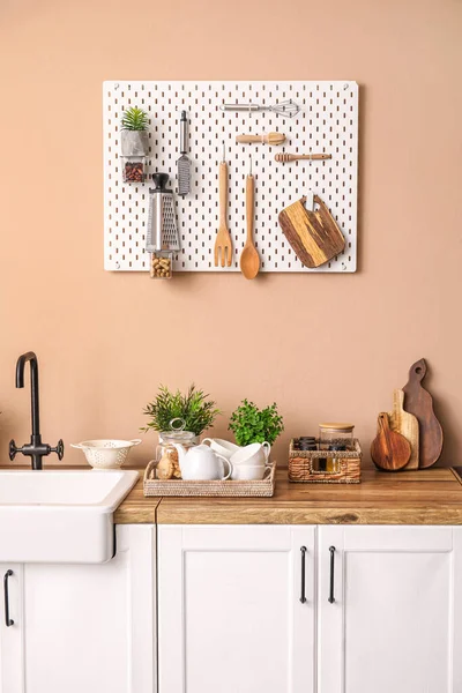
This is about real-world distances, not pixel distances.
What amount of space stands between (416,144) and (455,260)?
369mm

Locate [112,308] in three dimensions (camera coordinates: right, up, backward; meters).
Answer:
(-0.37, 0.12, -2.45)

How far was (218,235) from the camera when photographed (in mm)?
2391

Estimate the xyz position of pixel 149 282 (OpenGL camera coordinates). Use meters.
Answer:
(-0.25, 0.20, -2.44)

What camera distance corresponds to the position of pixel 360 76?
2.38m

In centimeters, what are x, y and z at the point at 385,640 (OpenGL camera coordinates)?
(37, -71, -192)

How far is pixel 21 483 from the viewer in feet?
7.41

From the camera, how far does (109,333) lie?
96.5 inches

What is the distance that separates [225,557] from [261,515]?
0.14 metres

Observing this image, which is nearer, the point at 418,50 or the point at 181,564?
the point at 181,564

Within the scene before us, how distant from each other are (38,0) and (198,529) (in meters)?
1.65

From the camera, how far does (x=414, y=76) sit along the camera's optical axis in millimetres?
2373

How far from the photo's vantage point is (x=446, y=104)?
2.38 metres

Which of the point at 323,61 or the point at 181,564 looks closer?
the point at 181,564

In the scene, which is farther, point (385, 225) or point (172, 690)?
point (385, 225)

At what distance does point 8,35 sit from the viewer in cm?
240

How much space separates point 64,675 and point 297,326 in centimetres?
117

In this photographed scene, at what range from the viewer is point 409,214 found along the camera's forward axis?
2.40m

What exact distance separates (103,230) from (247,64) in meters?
0.67

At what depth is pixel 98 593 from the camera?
191 centimetres

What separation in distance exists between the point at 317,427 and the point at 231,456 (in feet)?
1.30
